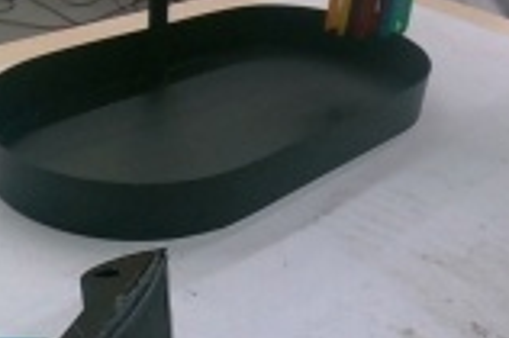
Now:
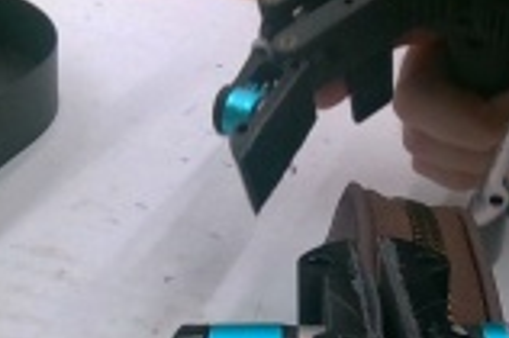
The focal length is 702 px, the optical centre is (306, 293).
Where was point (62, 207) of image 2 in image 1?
[418, 173]
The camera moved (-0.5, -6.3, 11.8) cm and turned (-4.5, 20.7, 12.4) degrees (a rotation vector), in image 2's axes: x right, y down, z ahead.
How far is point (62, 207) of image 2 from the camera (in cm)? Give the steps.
Match in image 1: (418, 173)
Lens distortion: small
Without the rotation = (418, 173) rotated by (4.5, -20.7, -12.4) degrees = (127, 119)
Parallax in y = 119 − 207 = -88 px
Pixels from centre = 119 − 293 = -174 px
Depth = (focal length × move down − pixels from centre × move ahead) / parallax = (702 × (-6.3) − (-174) × 11.8) / (-88) = (-4422.6 − (-2053.2)) / (-88) = -2369.4 / (-88) = 26.9 cm
